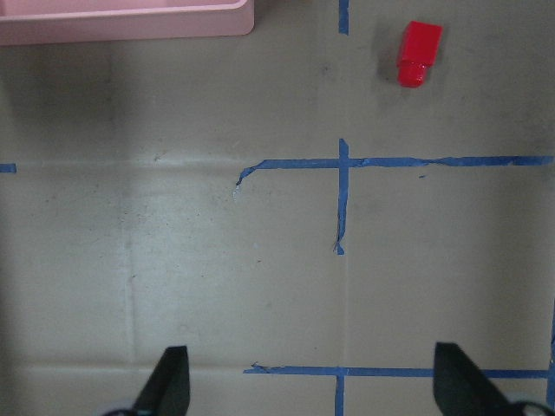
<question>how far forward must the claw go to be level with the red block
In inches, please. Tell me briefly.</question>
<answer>Approx. 9.9 inches.</answer>
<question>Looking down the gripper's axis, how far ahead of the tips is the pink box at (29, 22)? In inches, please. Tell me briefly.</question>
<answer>Close to 8.5 inches.</answer>
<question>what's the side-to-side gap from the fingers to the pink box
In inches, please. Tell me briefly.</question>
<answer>About 9.2 inches left, I think.</answer>
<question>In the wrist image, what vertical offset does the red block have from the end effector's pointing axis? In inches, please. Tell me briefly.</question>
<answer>Go 7.7 inches up.</answer>
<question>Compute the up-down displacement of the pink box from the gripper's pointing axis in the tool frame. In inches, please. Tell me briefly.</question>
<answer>7.9 inches up in the tool frame.</answer>
